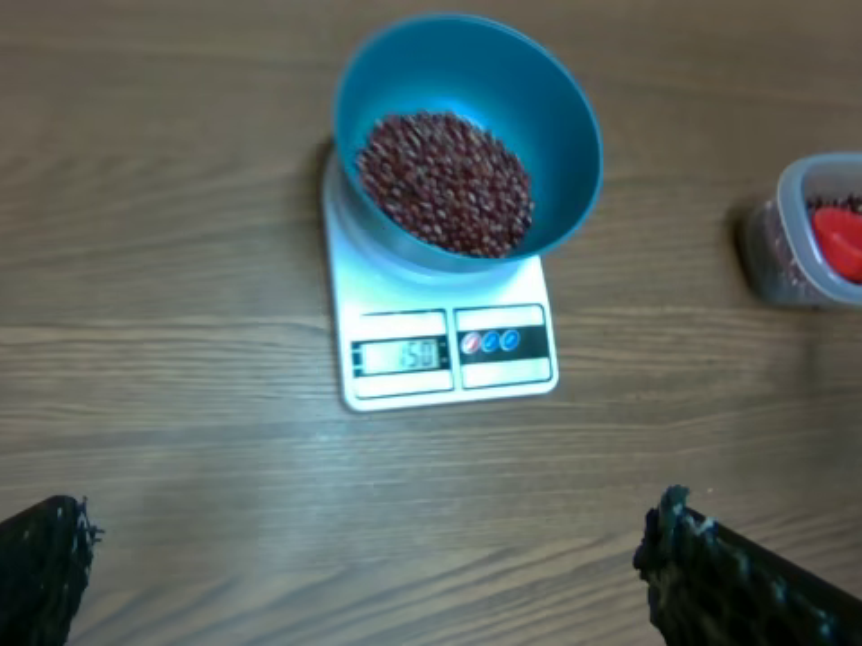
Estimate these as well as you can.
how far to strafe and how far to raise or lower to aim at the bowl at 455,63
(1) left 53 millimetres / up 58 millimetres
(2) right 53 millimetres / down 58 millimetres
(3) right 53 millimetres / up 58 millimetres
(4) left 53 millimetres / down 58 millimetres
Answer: (3)
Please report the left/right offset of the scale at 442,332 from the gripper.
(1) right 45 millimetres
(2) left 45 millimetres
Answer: (1)
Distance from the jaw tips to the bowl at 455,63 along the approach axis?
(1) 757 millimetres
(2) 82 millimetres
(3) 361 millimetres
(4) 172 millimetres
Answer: (3)
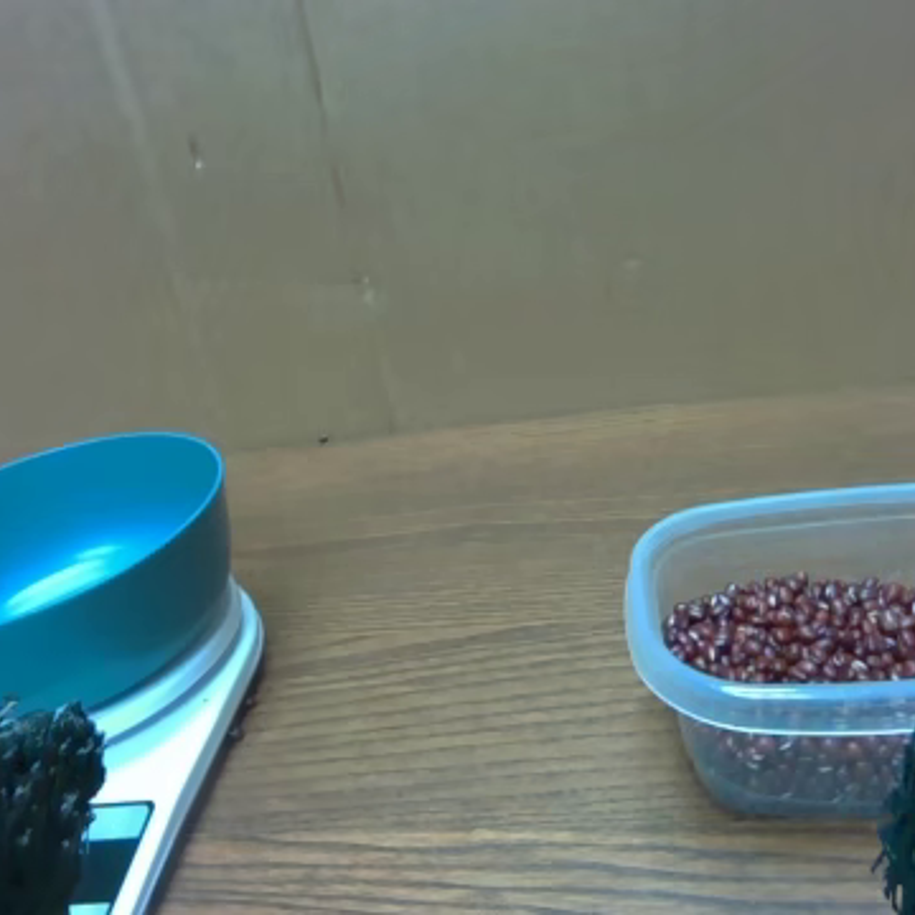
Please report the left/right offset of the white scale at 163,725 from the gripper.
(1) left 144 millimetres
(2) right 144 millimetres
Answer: (1)
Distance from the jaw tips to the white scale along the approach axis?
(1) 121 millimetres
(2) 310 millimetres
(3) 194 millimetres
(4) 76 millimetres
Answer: (3)
